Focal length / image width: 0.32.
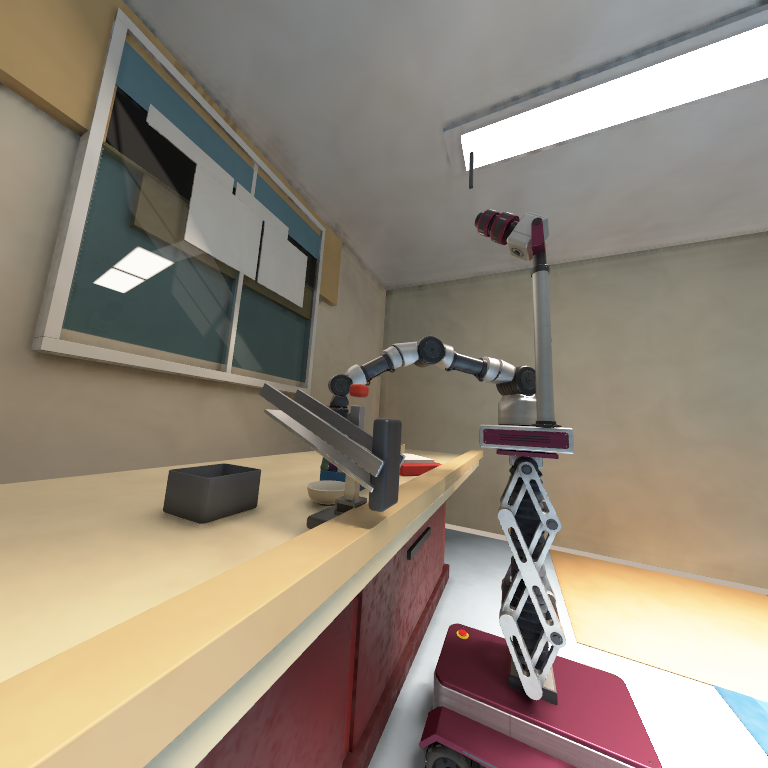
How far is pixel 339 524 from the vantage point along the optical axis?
46.8cm

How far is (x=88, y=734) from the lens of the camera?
153 millimetres

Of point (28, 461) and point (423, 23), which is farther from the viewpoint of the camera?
point (423, 23)

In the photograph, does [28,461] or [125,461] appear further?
[125,461]

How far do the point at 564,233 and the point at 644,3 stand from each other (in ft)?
5.137

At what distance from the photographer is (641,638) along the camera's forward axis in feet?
5.103

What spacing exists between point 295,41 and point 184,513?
7.073 feet

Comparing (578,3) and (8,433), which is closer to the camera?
(8,433)

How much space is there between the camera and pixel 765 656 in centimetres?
147.7

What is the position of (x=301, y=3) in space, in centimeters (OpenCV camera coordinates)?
(-37.6, -173.5, 127.9)

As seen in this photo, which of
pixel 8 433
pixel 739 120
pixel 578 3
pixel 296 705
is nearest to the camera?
pixel 296 705

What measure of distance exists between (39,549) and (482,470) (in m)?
3.254

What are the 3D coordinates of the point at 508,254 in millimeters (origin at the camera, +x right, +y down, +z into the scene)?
(1343, -1397, 3026)

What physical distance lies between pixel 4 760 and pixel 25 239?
162.6cm

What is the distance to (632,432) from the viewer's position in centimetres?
265.9

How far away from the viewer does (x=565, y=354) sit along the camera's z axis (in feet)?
9.780

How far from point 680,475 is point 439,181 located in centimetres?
324.9

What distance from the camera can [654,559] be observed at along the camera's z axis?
97.27 inches

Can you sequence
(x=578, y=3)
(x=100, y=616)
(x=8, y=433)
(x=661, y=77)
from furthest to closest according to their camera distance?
(x=661, y=77) → (x=578, y=3) → (x=8, y=433) → (x=100, y=616)

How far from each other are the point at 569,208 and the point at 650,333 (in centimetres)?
146.2

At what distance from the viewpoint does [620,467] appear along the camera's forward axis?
2658mm

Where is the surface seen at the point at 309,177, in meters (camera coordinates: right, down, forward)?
(-0.585, -1.622, 2.203)

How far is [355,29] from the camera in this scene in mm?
1354
